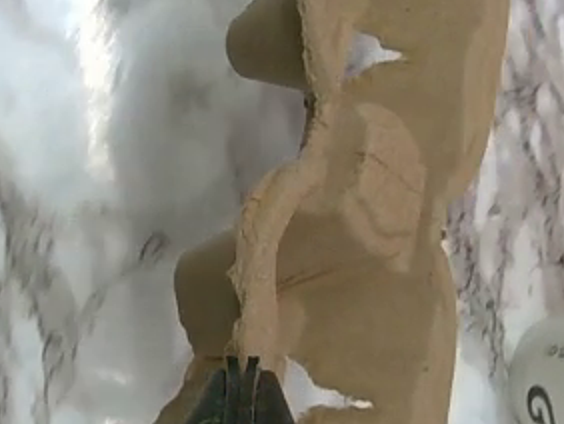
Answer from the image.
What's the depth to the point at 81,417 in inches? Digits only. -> 10.9
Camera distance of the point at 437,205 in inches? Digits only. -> 7.7
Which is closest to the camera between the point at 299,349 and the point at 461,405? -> point at 299,349
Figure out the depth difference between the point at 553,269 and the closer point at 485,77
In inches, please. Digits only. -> 6.1
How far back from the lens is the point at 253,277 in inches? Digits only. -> 6.1
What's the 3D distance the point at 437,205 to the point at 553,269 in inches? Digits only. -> 7.2
